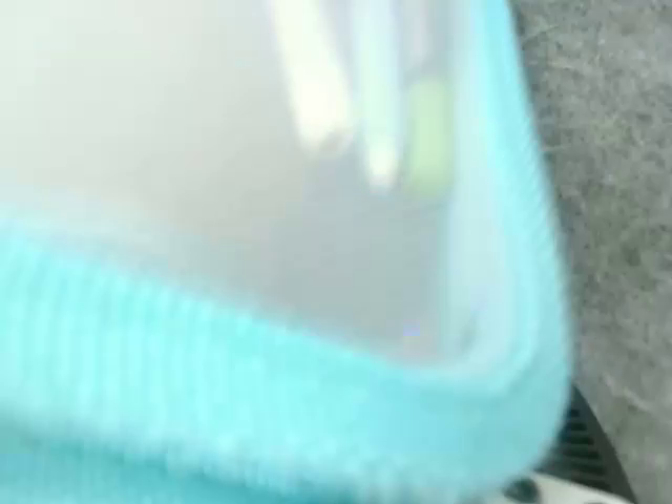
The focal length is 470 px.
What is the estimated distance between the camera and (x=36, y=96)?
16.3cm

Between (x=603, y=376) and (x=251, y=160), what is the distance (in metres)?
0.135

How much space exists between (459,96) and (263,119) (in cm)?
6.9

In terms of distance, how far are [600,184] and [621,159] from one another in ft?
0.039

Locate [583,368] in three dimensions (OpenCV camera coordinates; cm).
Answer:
(7.5, 3.7, 15.2)

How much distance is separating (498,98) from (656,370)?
103 millimetres

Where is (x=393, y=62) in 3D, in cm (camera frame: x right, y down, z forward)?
(1.6, -6.7, 16.7)

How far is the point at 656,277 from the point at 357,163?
0.347ft

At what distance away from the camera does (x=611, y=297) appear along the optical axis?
155 mm

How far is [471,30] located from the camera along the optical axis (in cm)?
16.6

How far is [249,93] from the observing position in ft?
0.547

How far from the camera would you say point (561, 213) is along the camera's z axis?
0.159 metres

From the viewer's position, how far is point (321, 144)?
0.534 ft

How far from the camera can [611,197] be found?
0.526 ft

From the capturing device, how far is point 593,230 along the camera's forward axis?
159mm

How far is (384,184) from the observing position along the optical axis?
161mm

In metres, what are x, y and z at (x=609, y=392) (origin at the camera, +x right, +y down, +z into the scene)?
(0.083, 0.044, 0.150)

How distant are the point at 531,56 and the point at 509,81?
0.014 metres
